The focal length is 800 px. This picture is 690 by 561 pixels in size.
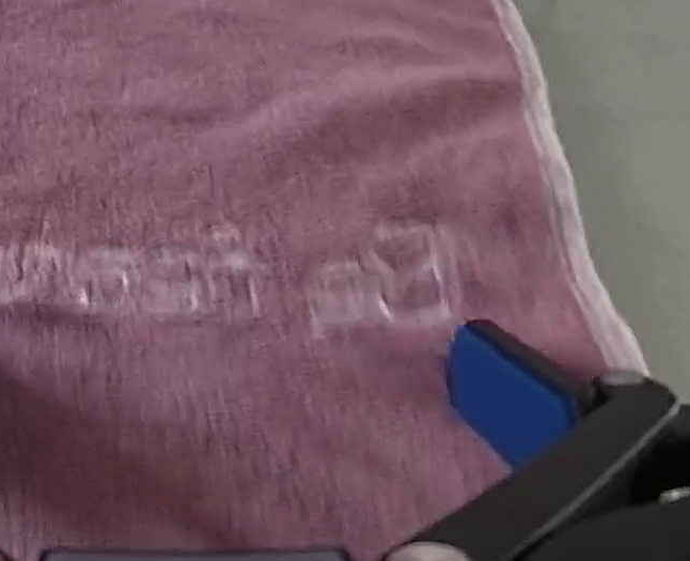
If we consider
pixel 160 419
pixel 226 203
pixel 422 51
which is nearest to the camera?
pixel 160 419

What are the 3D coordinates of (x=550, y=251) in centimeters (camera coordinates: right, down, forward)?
(5.0, -0.6, 19.0)

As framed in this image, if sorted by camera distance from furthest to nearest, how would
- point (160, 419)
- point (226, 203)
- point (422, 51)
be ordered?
point (422, 51) > point (226, 203) > point (160, 419)

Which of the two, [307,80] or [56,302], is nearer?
[56,302]

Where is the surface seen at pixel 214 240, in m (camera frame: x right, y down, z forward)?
(-0.029, -0.009, 0.175)

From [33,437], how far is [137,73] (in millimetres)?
102

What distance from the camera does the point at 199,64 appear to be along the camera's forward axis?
203 mm

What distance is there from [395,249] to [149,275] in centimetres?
5.6

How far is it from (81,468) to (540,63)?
0.172m

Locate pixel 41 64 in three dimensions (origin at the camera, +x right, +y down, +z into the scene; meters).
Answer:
(-0.079, -0.056, 0.193)

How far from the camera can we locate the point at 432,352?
0.170m

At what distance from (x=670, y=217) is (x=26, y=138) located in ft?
0.558

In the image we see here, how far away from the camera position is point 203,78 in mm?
201

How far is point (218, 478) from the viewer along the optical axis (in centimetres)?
14.7

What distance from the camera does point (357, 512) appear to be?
14.9 centimetres

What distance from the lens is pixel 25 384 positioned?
5.83 inches

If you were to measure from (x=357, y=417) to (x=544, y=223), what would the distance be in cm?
7.1

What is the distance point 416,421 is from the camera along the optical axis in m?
0.161

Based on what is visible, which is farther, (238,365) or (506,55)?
(506,55)

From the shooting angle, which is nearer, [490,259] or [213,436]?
[213,436]

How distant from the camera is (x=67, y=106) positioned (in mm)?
187

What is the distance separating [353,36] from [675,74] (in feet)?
0.364

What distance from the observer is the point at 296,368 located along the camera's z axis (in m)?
0.162
